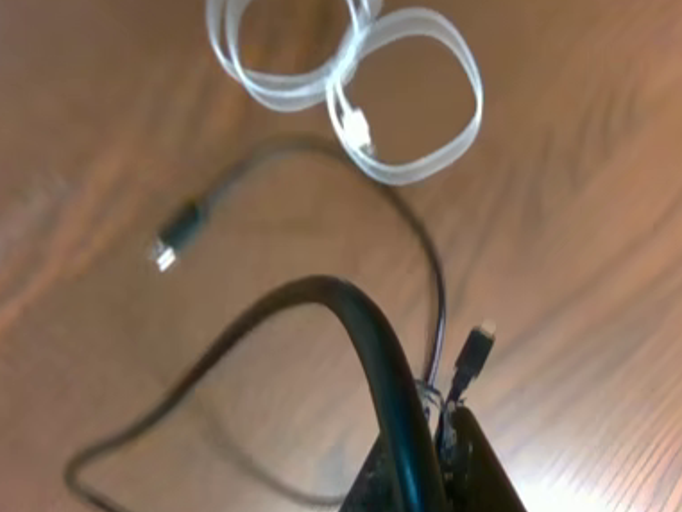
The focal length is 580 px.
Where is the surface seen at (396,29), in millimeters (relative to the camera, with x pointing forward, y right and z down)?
(354, 35, -139)

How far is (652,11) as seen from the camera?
344 mm

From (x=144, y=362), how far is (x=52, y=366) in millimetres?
52

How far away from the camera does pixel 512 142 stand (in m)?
0.35

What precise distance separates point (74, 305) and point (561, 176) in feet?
0.99

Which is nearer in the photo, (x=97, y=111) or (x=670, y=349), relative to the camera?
(x=670, y=349)

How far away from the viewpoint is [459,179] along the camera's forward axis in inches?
13.75

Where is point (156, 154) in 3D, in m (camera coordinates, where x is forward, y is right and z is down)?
(0.362, -0.108, -0.060)

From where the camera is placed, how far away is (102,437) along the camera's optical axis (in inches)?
14.14

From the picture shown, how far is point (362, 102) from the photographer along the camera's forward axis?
354 mm

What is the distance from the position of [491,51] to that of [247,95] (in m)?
0.15

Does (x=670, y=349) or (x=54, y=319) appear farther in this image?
(x=54, y=319)

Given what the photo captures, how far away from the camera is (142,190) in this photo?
362mm

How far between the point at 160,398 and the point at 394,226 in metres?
0.17

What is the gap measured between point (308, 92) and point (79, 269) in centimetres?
17.1

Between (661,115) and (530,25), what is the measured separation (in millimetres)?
100

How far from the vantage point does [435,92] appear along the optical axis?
0.35 meters

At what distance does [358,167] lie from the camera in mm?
353

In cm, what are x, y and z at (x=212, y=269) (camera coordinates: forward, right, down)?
(35.8, -7.5, 0.8)

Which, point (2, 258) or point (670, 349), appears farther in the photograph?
point (2, 258)

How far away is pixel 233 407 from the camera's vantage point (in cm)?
35.5
